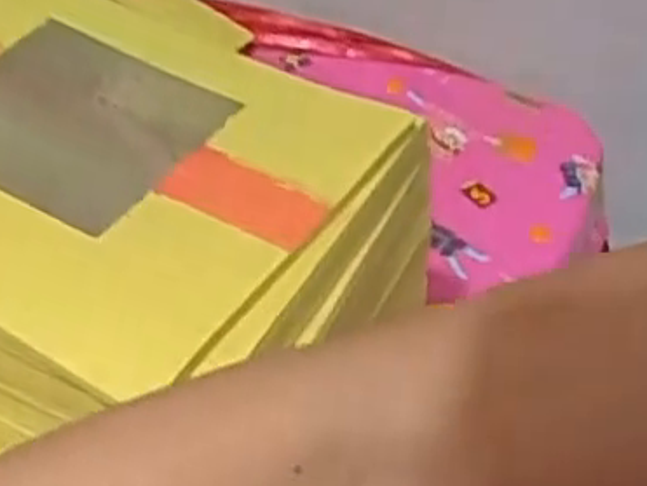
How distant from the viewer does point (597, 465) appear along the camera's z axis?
259mm

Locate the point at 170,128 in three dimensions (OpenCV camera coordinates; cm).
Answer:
(-6.3, -4.7, 45.7)

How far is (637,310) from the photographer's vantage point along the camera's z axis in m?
0.255

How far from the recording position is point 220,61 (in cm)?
44.8

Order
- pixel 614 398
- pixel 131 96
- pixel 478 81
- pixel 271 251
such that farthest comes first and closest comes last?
pixel 478 81 > pixel 131 96 > pixel 271 251 > pixel 614 398

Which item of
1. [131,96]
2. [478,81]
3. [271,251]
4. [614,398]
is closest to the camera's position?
[614,398]

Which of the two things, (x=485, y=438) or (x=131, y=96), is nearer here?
(x=485, y=438)

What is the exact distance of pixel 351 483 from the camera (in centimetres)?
27.9

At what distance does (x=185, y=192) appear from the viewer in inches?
15.83

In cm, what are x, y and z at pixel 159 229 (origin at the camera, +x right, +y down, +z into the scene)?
(-5.8, -0.5, 39.4)

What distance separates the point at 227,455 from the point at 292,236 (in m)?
0.142

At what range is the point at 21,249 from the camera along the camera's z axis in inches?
15.77

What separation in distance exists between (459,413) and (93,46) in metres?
0.268

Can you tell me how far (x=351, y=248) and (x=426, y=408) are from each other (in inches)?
5.47

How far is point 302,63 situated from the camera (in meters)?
0.808

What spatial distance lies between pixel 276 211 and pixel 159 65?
0.322ft

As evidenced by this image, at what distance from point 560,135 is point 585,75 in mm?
77

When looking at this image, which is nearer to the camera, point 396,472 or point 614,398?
point 614,398

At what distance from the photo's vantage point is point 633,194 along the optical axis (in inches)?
34.19

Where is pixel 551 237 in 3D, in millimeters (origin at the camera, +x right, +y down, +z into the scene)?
(136, -4, 693)

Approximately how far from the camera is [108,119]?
467 millimetres

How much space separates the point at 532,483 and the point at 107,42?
284 millimetres
